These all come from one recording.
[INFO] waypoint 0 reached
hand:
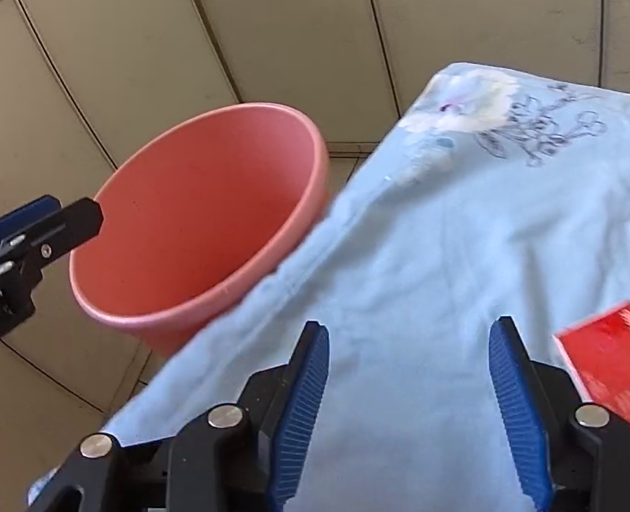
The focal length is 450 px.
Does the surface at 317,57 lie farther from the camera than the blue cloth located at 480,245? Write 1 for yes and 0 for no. 1
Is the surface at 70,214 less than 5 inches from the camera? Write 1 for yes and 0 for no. 0
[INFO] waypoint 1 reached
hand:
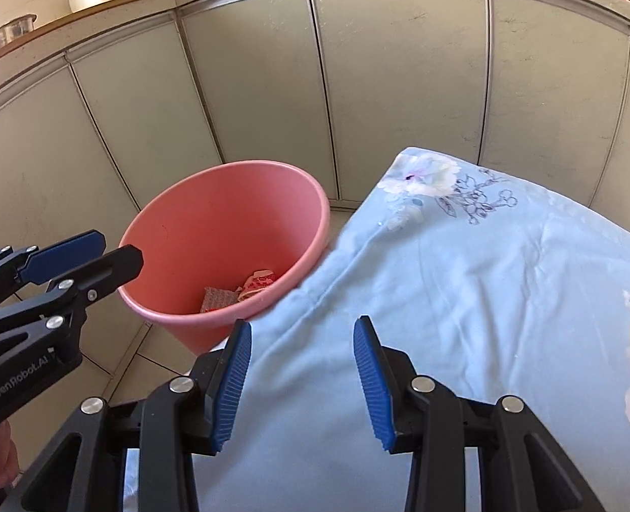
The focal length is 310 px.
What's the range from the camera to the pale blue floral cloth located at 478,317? Approx. 7.7 inches.
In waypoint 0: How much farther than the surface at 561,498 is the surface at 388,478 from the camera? Approx. 4.5 inches.
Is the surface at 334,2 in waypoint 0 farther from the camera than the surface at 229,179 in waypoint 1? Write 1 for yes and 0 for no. 1
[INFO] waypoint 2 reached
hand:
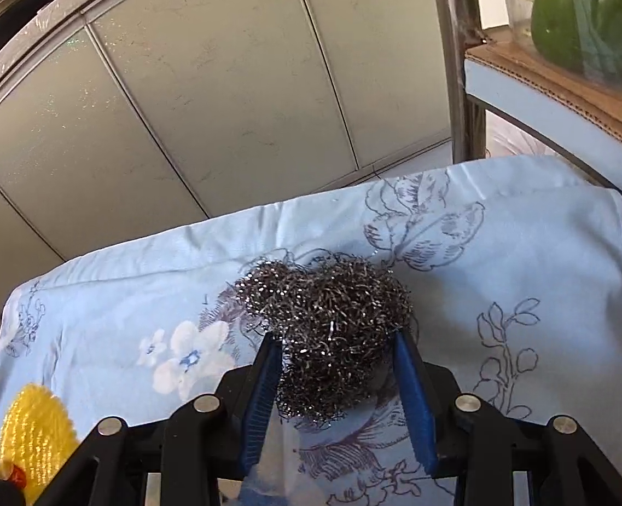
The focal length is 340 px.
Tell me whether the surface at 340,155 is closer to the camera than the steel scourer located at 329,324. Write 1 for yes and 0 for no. 0
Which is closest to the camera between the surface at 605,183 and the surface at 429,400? The surface at 429,400.
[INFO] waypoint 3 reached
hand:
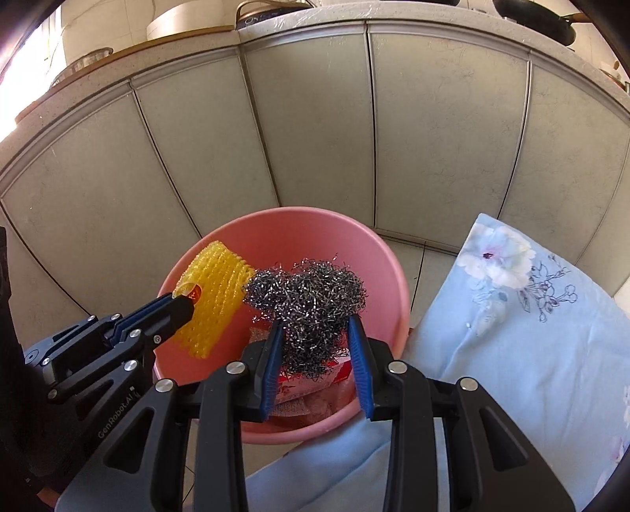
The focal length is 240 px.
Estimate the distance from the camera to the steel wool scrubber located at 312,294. Approx. 4.8 inches.
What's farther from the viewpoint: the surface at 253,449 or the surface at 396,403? The surface at 253,449.
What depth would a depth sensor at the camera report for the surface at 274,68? Approx. 20.7 inches.
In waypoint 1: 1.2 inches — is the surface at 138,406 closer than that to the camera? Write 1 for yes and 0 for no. 0
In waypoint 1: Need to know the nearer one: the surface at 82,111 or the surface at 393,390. The surface at 393,390.
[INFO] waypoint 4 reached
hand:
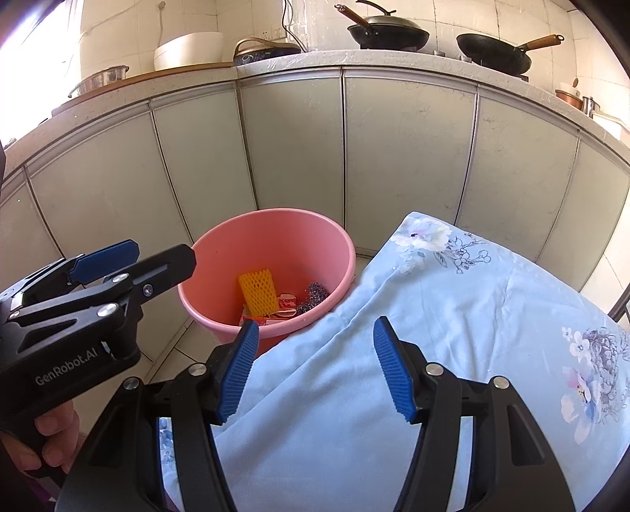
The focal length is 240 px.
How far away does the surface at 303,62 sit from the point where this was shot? Approx. 21.5 inches.
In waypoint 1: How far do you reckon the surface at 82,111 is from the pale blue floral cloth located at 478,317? Approx. 28.4 inches.
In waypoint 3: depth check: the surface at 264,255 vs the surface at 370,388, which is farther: The surface at 264,255.
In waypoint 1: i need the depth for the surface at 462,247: Approx. 9.4 inches.
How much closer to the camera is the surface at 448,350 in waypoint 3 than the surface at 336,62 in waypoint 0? 27.5 inches.
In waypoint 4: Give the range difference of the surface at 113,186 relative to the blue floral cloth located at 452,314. Approx. 6.9 inches.
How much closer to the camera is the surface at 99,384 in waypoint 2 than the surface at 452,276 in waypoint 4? 3.4 inches.
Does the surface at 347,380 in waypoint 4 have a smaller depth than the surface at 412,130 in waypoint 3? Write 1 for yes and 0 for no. 1
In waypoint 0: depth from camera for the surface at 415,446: Approx. 7.0 inches.
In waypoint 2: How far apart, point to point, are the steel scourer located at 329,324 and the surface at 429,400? Approx. 1.8 inches.
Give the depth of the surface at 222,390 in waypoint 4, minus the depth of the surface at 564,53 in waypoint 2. -3.0 inches.
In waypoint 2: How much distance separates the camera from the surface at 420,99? Approx. 30.7 inches.
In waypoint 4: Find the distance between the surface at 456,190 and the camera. Approx. 25.5 inches.
